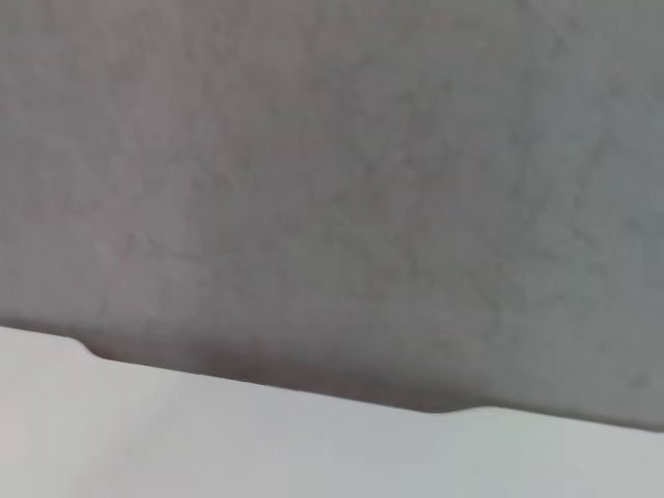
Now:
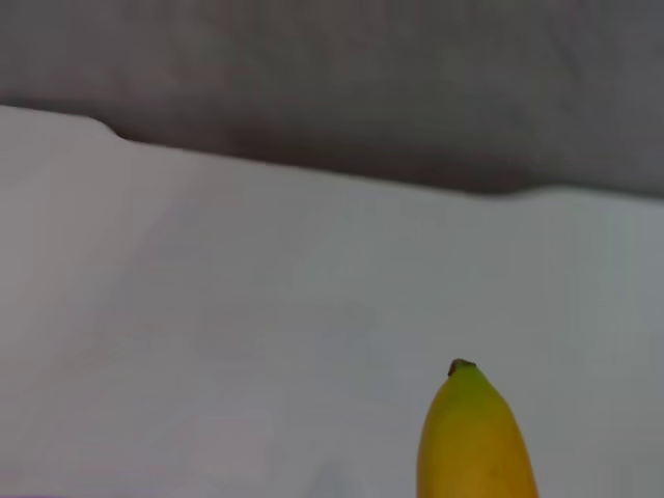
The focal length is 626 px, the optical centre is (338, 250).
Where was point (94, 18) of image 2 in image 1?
[92, 253]
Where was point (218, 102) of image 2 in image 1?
[192, 325]
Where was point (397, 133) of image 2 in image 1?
[351, 355]
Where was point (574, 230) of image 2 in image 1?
[506, 446]
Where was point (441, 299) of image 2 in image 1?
out of view
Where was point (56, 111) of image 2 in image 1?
[37, 331]
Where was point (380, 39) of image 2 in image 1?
[336, 278]
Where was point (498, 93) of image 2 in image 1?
[434, 325]
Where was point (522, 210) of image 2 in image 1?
[460, 426]
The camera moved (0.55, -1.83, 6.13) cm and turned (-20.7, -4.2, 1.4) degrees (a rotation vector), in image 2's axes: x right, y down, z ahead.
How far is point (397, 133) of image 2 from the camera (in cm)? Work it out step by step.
Match in image 1: (351, 355)
Lens distortion: small
Corrected for the turn = (351, 355) rotated by (20.7, 4.2, -1.4) degrees = (398, 125)
Parallax in y = 125 - 133 = -8 px, too small to triangulate
Estimated depth ~ 48.1 cm
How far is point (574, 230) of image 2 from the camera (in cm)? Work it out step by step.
Match in image 1: (506, 446)
Lens distortion: small
Corrected for the turn = (506, 446) rotated by (20.7, 4.2, -1.4) degrees = (550, 211)
Parallax in x = 550 - 574 = -24 px
Pixels from centre = 550 - 338 = 212 px
Depth = (focal length * move right - pixels from centre * move ahead) / parallax = (626 * 0.55 - 212 * 6.13) / (-24) = (344.3 - 1299.56) / (-24) = -955.26 / (-24) = 39.8 cm
